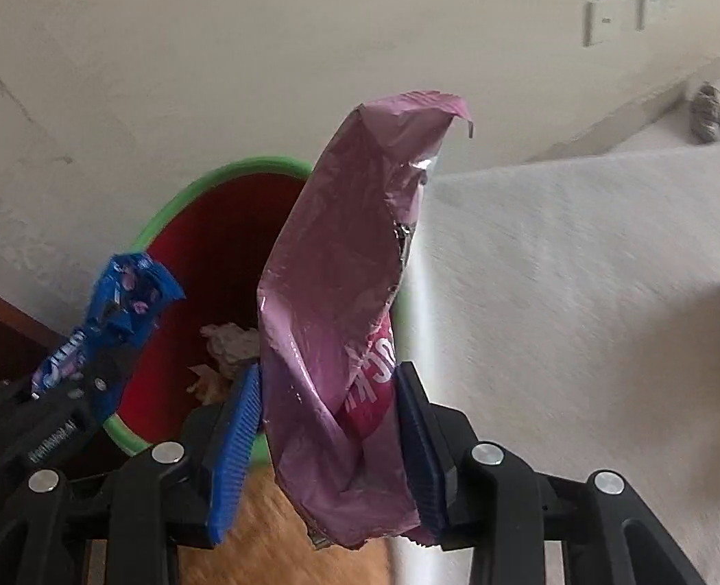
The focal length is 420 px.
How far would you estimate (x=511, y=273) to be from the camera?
0.861ft

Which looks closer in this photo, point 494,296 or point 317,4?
point 494,296

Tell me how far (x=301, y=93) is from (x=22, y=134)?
12.91 inches

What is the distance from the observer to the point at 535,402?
0.22 meters

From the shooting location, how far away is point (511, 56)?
52.7 centimetres

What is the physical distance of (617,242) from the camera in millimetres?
250

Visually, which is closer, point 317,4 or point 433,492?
point 433,492

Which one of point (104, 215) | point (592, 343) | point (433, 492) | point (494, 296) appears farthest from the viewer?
point (104, 215)

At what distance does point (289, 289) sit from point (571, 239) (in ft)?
0.74

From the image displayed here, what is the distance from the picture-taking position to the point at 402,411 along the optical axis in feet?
0.33

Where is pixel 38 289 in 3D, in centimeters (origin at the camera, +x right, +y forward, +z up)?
(-46.1, 47.8, -0.1)

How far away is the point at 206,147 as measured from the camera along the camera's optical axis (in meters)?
0.45

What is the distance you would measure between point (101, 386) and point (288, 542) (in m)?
0.11

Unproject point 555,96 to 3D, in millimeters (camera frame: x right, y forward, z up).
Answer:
(353, 630, 338)

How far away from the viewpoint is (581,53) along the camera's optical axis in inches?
22.47

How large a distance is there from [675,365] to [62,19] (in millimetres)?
562

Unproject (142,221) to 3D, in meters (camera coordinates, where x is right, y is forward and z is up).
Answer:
(-0.279, 0.487, 0.090)

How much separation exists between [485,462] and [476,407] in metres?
0.16

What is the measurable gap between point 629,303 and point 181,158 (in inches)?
18.54

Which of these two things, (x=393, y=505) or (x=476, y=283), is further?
(x=476, y=283)

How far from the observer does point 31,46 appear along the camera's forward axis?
25.9 centimetres

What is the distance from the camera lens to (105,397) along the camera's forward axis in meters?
0.17

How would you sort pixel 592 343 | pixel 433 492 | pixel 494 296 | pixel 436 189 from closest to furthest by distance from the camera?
pixel 433 492
pixel 592 343
pixel 494 296
pixel 436 189
